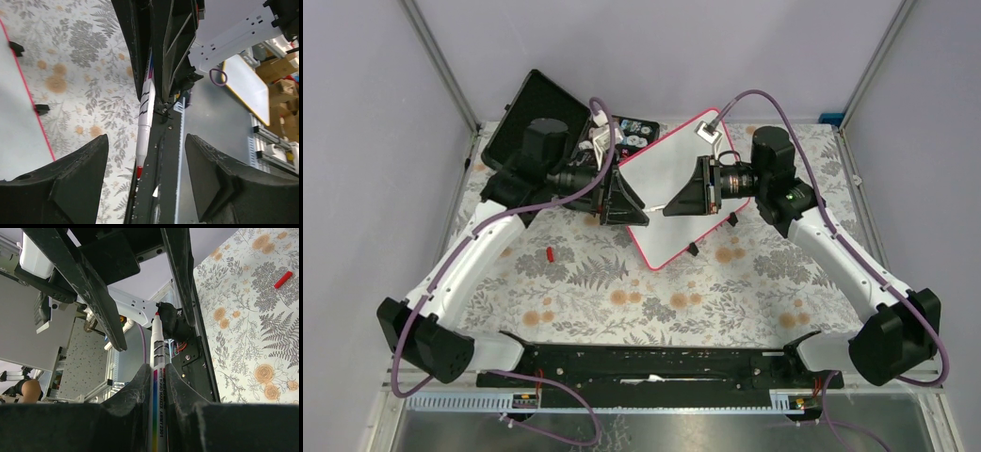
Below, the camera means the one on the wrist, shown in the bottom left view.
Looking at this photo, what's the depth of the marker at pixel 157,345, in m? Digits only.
0.147
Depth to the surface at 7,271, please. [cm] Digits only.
74.7
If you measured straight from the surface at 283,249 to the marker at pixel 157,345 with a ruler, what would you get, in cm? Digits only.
50.1
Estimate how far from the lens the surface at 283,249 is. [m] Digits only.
0.467
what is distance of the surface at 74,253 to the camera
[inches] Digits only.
5.9
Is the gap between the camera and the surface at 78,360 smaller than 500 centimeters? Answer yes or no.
Yes
